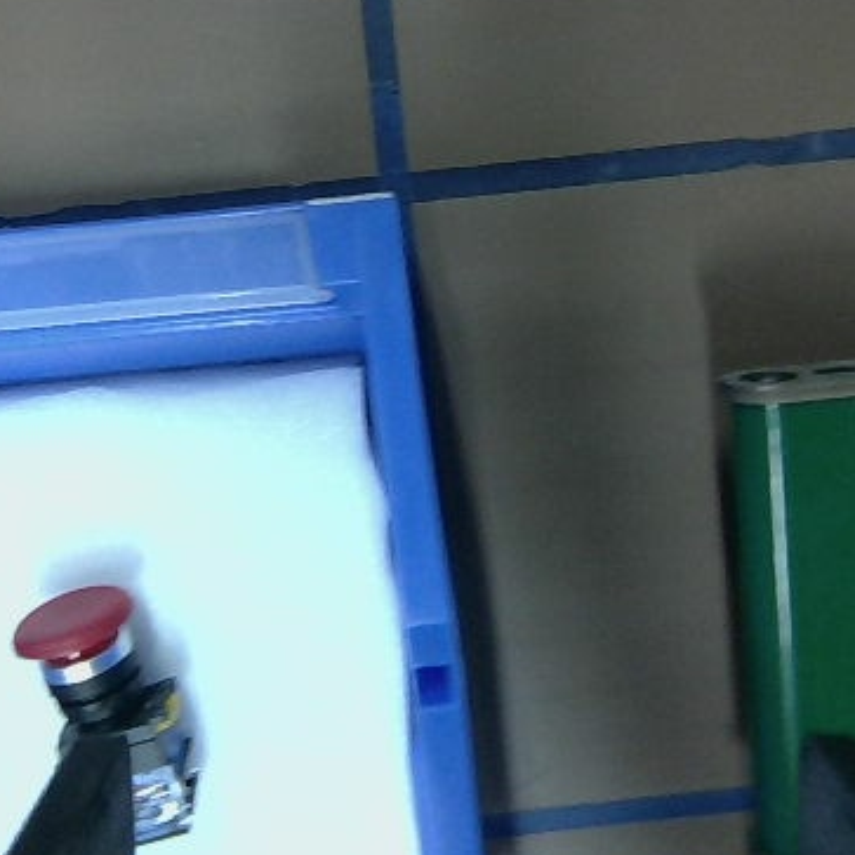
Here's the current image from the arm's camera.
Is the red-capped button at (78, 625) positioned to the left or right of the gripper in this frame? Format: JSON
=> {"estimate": "left"}
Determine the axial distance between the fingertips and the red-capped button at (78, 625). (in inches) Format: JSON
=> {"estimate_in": 6.4}
